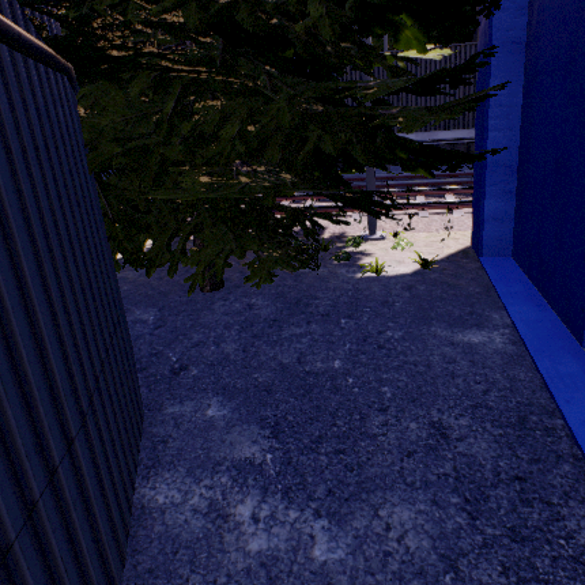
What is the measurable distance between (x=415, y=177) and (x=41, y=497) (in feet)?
51.3

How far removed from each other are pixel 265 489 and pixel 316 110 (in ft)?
11.6

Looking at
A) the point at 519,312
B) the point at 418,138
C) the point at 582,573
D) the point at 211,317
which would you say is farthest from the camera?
the point at 418,138

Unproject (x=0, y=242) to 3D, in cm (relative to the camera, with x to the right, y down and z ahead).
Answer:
(-110, -20, 173)

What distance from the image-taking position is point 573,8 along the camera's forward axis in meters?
4.00

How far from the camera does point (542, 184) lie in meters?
5.15

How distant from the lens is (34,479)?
72.0 inches

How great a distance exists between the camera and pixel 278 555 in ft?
8.45

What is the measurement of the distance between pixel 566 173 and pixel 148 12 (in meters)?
4.50

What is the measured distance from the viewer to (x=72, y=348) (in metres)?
2.28

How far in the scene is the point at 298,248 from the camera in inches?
219

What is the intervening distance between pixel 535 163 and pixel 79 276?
215 inches

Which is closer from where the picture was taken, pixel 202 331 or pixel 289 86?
pixel 289 86

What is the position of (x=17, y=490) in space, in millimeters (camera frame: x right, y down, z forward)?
(-991, 711, 1711)

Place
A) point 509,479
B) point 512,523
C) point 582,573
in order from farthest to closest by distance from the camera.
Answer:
point 509,479 > point 512,523 > point 582,573

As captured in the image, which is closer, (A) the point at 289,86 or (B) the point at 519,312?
(A) the point at 289,86

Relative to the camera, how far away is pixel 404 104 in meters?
12.8

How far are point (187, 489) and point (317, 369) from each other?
1676mm

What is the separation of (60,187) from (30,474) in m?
1.48

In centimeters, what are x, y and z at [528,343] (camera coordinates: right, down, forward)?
(241, 51, 429)

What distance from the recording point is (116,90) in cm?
428

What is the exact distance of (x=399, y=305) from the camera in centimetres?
559
